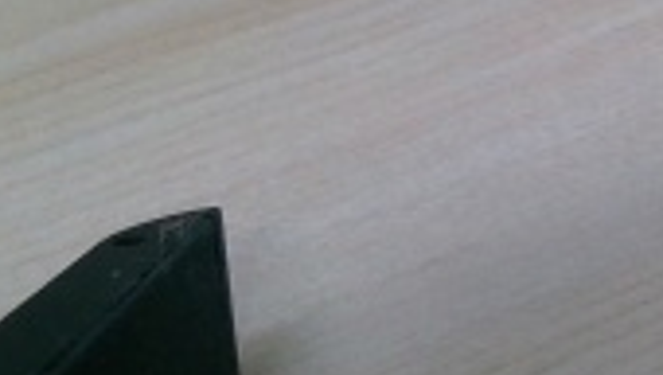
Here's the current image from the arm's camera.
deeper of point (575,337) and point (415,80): Point (415,80)
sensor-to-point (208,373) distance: 9.0 cm
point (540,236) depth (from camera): 11.2 cm
